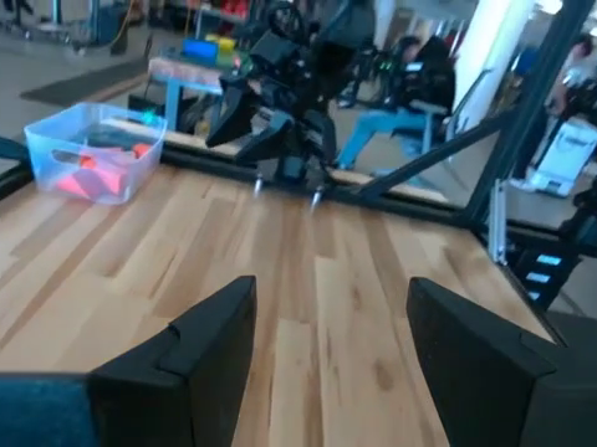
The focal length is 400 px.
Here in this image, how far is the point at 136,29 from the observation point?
4359 millimetres

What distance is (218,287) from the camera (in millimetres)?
458

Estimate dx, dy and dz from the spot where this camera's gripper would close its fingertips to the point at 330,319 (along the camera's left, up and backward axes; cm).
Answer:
(-2.5, -8.9, -34.5)

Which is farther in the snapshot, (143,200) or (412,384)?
(143,200)

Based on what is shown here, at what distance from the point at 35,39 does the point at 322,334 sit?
5.565m

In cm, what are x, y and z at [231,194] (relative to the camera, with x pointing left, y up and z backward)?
(11.1, 4.9, -67.6)

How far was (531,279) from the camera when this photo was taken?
809 mm

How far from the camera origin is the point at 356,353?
415 mm

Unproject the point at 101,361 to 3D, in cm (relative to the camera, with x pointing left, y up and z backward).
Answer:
(16.6, -11.7, -33.7)

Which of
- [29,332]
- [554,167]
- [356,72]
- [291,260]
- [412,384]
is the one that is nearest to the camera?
[29,332]

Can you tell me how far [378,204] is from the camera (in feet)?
2.484

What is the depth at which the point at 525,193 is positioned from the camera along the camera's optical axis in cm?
365.0

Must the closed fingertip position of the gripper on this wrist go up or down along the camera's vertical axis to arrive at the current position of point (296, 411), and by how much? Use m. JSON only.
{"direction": "down", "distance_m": 0.139}

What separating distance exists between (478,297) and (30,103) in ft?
11.154

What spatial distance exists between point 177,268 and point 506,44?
3719mm

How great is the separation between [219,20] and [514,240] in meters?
4.260

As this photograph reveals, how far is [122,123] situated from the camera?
0.703 meters

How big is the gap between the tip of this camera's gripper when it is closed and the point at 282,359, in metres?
0.299

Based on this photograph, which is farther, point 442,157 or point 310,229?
point 442,157

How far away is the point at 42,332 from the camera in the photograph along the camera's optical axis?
34.8cm

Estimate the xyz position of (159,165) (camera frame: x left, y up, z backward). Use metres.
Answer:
(0.244, 0.102, -0.711)

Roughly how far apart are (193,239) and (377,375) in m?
0.286

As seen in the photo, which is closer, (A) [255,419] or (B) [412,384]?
(A) [255,419]

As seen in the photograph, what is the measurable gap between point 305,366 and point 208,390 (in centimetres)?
33.9

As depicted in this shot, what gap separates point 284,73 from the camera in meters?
0.471

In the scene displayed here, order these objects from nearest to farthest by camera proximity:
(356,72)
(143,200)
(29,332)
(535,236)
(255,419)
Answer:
(255,419) → (29,332) → (356,72) → (143,200) → (535,236)

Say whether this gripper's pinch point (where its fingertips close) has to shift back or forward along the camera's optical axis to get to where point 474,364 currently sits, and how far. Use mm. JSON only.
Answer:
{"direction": "back", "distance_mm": 35}
